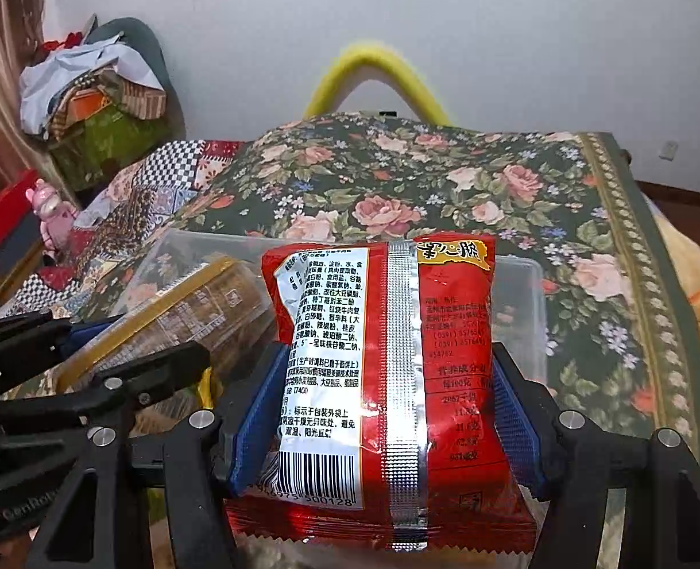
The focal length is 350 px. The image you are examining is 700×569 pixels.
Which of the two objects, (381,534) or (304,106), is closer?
(381,534)

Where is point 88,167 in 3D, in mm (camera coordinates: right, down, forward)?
(-1120, -463, 1139)

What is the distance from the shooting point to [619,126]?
0.982 m

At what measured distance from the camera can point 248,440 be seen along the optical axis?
2.99 inches

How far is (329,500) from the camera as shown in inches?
3.31

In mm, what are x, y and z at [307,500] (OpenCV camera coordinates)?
(-13, 60, 86)

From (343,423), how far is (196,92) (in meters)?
1.641

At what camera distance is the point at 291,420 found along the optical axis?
0.093 m

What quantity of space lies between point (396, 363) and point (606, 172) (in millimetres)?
408

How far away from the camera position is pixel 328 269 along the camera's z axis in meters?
0.122

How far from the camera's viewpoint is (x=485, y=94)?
3.545 ft

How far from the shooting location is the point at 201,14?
1.020m

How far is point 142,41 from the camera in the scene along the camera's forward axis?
3.408 feet

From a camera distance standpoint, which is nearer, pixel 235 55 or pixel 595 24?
pixel 595 24

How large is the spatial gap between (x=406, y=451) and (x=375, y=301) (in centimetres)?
4.8

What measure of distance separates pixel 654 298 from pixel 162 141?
1.725m

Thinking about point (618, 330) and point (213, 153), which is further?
point (213, 153)

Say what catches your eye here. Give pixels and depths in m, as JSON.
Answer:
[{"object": "bin", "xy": [526, 296], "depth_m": 0.163}, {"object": "cracker pack", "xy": [187, 308], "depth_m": 0.150}, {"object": "red noodle packet", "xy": [394, 371], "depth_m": 0.099}, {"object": "yellow arched tube", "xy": [368, 55], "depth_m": 1.057}, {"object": "floral bedspread", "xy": [451, 181], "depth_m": 0.383}]
